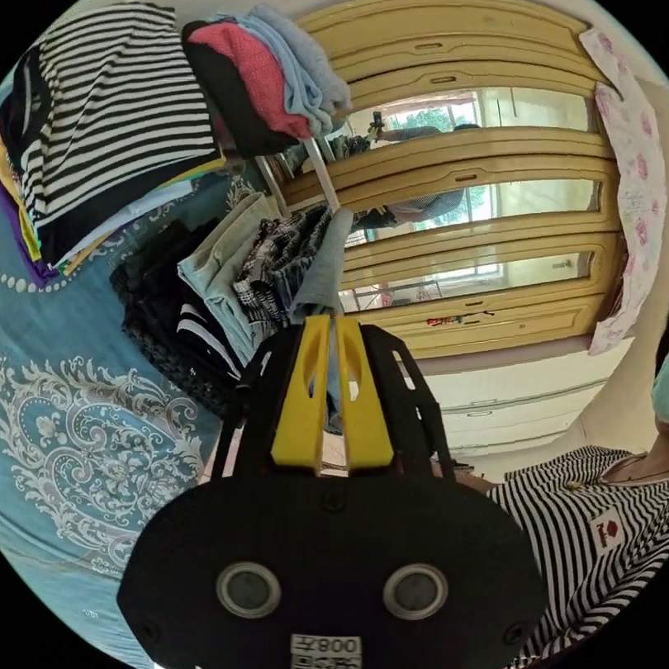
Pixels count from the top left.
Say whether the spot at pixel <318, 491> is located less than 10 cm from the camera that shot this.
A. Yes
B. No
Answer: A. Yes
Where along the depth axis is the spot at pixel <272, 419>, counting from the camera?
A. 7.3 cm
B. 5.0 cm
Answer: A. 7.3 cm
Is the camera closer to the spot at pixel <438, 498> than to the spot at pixel <310, 432>?
A. Yes
B. No
Answer: A. Yes
What depth does the camera see the spot at pixel <380, 453> at?
A. 3.1 cm
B. 0.7 cm
C. 1.4 cm
D. 6.5 cm
Answer: D. 6.5 cm
Is the camera more than 3 cm away from the spot at pixel <265, 437>?
A. Yes
B. No
Answer: A. Yes
What's the depth of the spot at pixel <311, 415> in this frame?
A. 4.3 cm
B. 13.4 cm
C. 7.6 cm
Answer: C. 7.6 cm
Compute the norm of the vector from the spot at pixel <311, 415> to the spot at pixel <310, 432>. Report lengths in centimetres.
Answer: 0.7 cm.
